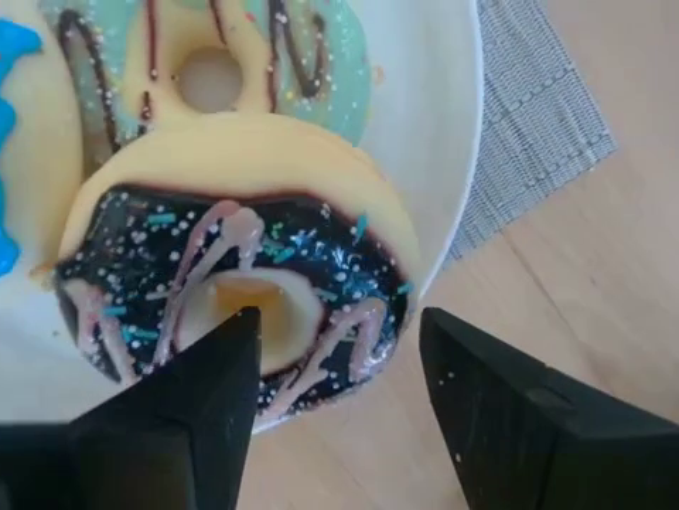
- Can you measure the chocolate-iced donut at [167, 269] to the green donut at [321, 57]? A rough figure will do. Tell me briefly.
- About 6 cm.
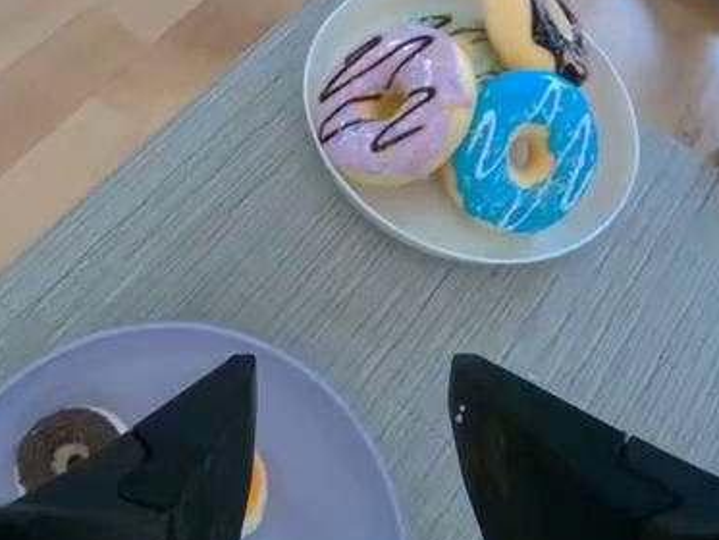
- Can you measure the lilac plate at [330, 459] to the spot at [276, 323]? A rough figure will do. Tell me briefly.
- About 7 cm.
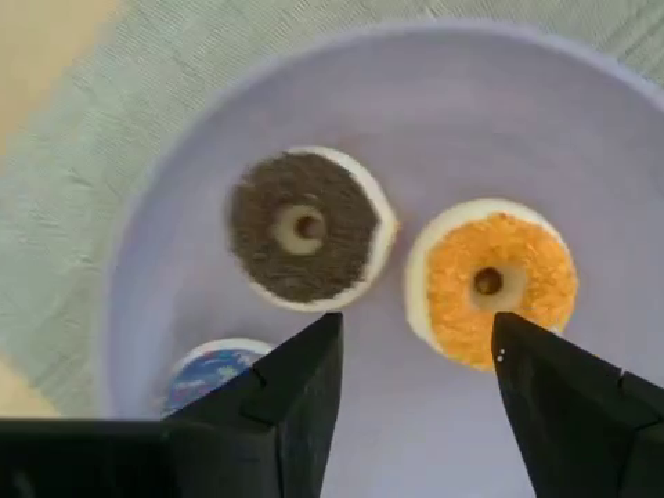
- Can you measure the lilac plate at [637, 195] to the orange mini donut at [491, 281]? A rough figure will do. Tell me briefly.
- About 5 cm.
